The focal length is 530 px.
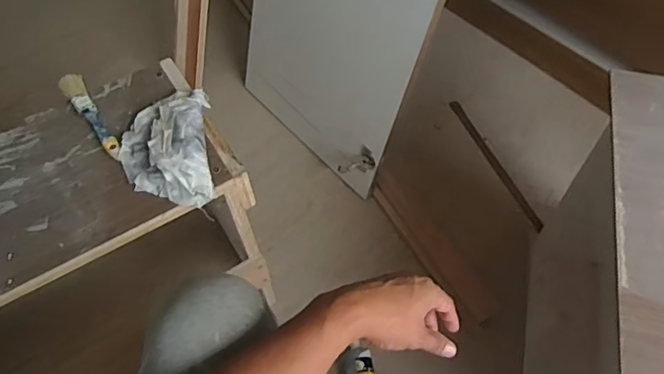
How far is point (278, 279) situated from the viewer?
1.03 meters

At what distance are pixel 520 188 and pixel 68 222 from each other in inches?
35.75

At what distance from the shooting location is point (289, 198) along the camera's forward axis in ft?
3.86

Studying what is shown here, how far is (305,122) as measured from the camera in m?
1.27

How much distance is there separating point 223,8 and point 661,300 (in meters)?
1.44

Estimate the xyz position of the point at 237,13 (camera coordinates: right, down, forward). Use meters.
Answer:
(-0.298, -0.544, 1.642)

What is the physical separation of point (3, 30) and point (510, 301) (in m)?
1.46

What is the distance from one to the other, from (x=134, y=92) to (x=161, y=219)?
21.0cm

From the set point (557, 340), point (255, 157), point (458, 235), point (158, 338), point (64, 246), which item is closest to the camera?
point (158, 338)

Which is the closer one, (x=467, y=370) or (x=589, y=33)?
(x=467, y=370)

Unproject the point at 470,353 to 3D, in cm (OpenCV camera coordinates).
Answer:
(25.4, 30.7, 98.3)

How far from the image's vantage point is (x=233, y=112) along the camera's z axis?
125.6 centimetres

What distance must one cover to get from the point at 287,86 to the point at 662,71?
788 millimetres

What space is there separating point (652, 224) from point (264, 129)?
852mm

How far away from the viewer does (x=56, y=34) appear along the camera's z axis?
1474 mm

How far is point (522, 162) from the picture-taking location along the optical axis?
3.968 ft

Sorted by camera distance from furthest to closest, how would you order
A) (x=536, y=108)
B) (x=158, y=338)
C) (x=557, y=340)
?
(x=536, y=108) > (x=557, y=340) > (x=158, y=338)

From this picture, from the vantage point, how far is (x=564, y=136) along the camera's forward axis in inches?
50.06

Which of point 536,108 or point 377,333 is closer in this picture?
point 377,333

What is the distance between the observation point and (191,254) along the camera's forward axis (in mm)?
1085

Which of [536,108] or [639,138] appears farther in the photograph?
[536,108]

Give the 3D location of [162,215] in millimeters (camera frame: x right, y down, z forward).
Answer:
(-209, 35, 640)

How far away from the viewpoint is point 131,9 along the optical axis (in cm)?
150.6
